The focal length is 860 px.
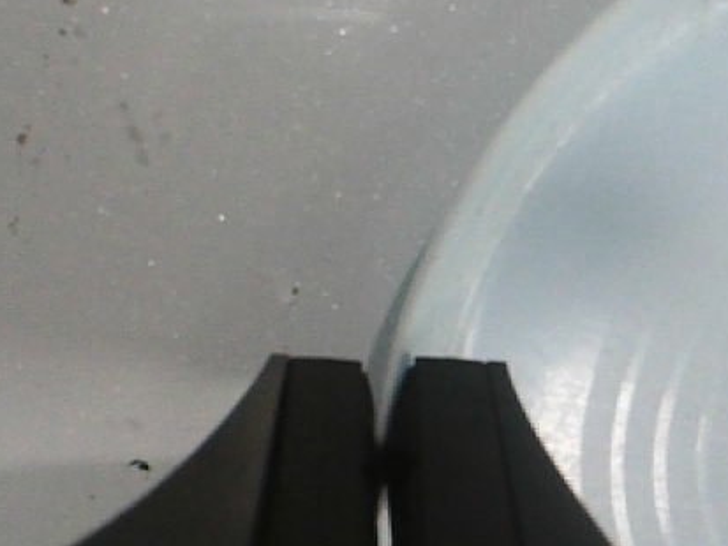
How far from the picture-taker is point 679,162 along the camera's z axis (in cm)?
12.9

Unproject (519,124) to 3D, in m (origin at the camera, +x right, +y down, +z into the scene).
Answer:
(0.024, -0.023, 0.130)

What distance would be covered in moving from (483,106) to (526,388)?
4.5 cm

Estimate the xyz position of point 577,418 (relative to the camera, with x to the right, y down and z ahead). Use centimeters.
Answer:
(3.4, 2.3, 13.9)

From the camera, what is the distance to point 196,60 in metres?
0.13

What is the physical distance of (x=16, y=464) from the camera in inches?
5.56

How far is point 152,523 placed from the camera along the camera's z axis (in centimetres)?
8.0

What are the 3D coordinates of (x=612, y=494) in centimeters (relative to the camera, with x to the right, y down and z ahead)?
(4.0, 3.6, 14.2)

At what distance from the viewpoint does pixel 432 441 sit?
9.8 cm

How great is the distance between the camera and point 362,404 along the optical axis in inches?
4.18

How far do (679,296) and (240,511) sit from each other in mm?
82

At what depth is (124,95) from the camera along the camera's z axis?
128mm

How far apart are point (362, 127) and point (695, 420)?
2.79 inches

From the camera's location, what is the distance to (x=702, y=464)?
0.14 meters

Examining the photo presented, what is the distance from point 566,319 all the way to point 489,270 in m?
0.01

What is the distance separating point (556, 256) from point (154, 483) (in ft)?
0.24

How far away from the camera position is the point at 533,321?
13.5 cm

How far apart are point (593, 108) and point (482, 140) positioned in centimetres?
1.7
